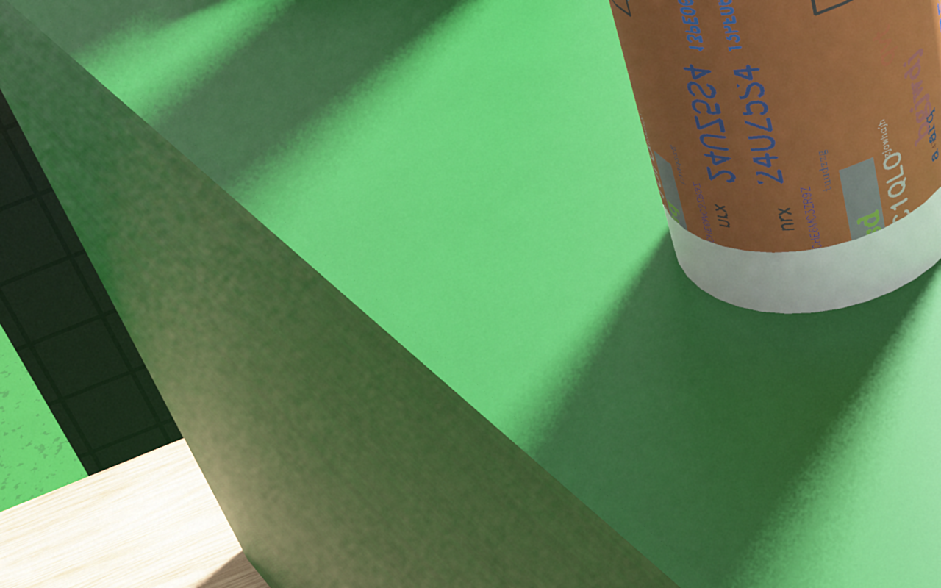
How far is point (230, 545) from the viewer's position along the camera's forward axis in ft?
2.746

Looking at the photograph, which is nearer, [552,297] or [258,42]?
[552,297]

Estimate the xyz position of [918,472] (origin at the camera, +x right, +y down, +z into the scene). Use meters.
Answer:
(0.074, 0.030, 0.291)

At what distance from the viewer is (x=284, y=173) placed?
418 millimetres

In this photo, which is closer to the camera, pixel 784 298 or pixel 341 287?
pixel 784 298

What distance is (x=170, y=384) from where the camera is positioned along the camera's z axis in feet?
2.345

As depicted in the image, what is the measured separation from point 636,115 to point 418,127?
54 mm

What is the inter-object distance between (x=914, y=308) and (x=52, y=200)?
3.160 feet

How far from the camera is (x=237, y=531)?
0.797 m

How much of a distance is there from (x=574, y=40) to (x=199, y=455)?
15.19 inches

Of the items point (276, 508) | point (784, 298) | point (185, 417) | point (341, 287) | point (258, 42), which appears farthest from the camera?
point (185, 417)

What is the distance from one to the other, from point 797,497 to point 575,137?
0.127m

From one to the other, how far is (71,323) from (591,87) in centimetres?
91.6

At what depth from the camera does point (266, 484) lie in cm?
63.4

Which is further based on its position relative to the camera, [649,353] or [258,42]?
[258,42]

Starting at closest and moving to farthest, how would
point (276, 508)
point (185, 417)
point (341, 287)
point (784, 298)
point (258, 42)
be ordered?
point (784, 298) → point (341, 287) → point (258, 42) → point (276, 508) → point (185, 417)

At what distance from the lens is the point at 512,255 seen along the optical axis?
1.208 ft

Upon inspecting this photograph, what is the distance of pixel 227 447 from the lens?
0.670 meters

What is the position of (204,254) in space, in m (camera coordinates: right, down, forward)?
(-0.074, -0.011, 0.489)

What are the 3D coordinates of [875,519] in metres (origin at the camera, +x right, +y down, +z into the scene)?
(0.066, 0.037, 0.286)

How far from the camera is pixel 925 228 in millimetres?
324

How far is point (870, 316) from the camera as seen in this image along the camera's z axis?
32.3 cm

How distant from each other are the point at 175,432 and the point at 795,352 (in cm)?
106.7
